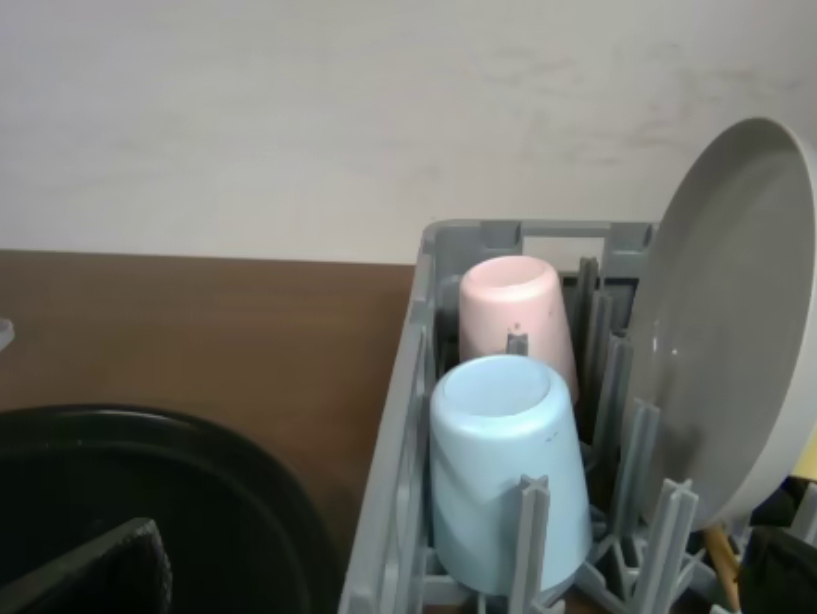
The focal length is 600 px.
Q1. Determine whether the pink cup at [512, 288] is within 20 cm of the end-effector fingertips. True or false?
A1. false

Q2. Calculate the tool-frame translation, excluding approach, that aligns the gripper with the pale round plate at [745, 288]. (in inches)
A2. right by 5.2 in / down by 0.9 in

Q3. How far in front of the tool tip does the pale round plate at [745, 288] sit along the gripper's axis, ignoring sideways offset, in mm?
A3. about 184 mm

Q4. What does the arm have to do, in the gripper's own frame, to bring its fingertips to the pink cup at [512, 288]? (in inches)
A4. right by 1.3 in / down by 1.7 in / forward by 9.4 in

